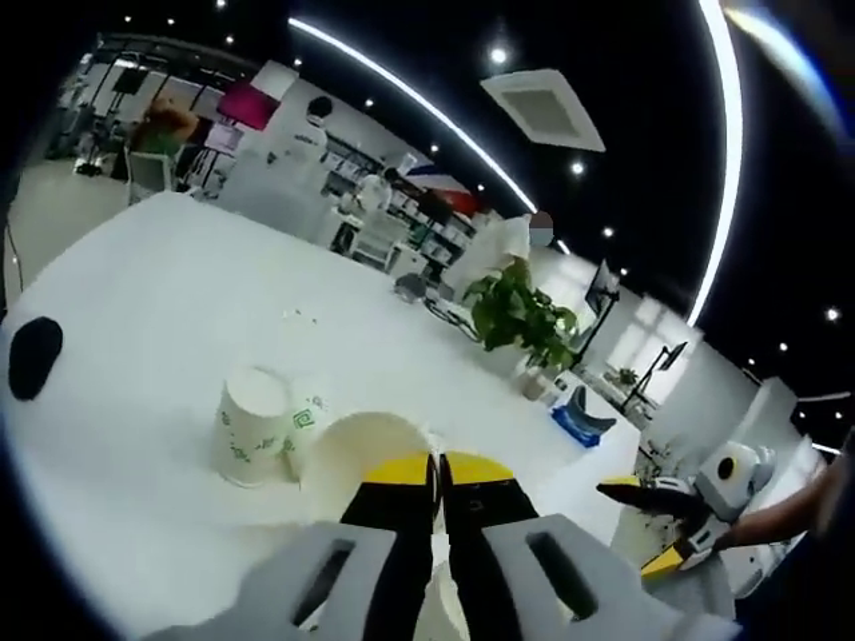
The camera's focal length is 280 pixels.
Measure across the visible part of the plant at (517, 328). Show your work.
Actual size ≈ 21.0 cm
Opposite edges: (497, 348), (548, 298)
Size in pixels = √((548 - 497)² + (348 - 298)²) = 71 px
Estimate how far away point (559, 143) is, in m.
2.155
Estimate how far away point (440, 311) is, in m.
1.126
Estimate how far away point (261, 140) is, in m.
3.262
